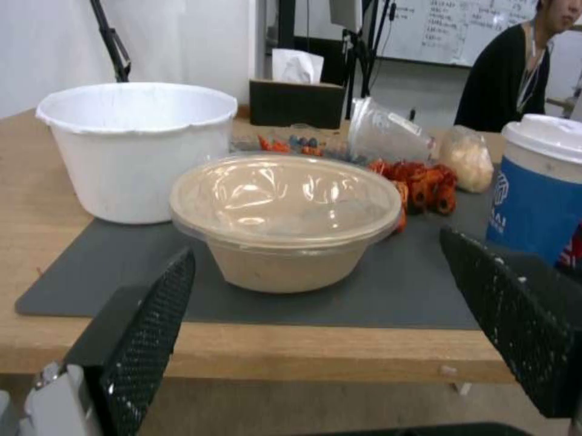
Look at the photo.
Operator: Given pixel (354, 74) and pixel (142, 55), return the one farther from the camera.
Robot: pixel (354, 74)
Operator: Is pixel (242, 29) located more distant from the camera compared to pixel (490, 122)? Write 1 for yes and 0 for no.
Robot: 0
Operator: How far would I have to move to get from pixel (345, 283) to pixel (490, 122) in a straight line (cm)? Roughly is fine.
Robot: 188
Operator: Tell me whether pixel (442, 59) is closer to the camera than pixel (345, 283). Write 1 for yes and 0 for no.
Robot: 0
